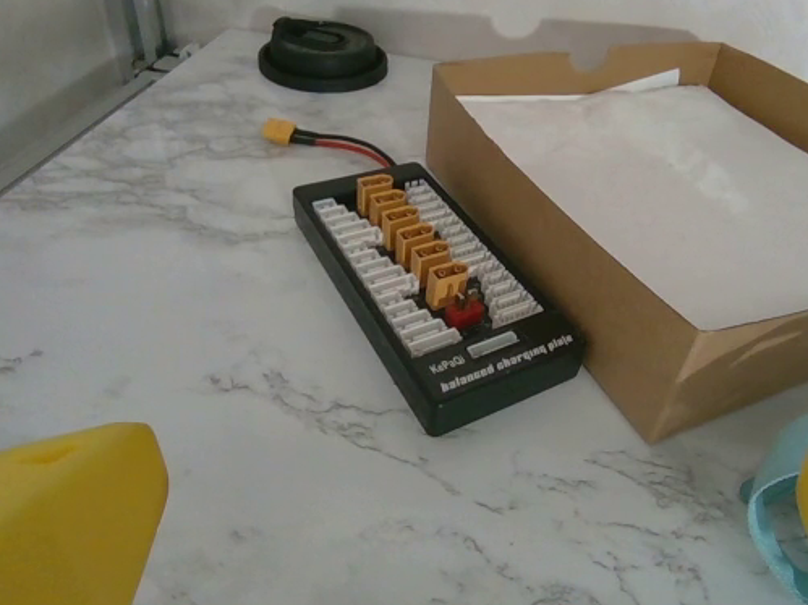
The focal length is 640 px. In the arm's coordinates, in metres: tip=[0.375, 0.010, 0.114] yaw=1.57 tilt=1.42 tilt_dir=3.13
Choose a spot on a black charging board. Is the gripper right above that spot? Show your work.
Black charging board: pixel (438, 291)
Going straight down, the gripper lands: below the image
Offset right in the image ≈ -0.009 m
Offset up in the image ≈ 0.131 m
Image right, in the arm's axes = (cos(yaw), sin(yaw)) = (cos(1.57), sin(1.57)) = (0.001, 1.000)
Image up, in the arm's axes = (-sin(yaw), cos(yaw)) = (-1.000, 0.001)
Move = offset right · image right + offset up · image up = -0.009 · (0.001, 1.000) + 0.131 · (-1.000, 0.001) = (-0.131, -0.009) m
Target = tip + move = (0.375, 0.010) + (-0.131, -0.009) = (0.244, 0.001) m
Distance to move = √((-0.131)² + (-0.009)²) = 0.131 m
Lined up (within 0.02 m)? 0.131 ≥ 0.02, so no
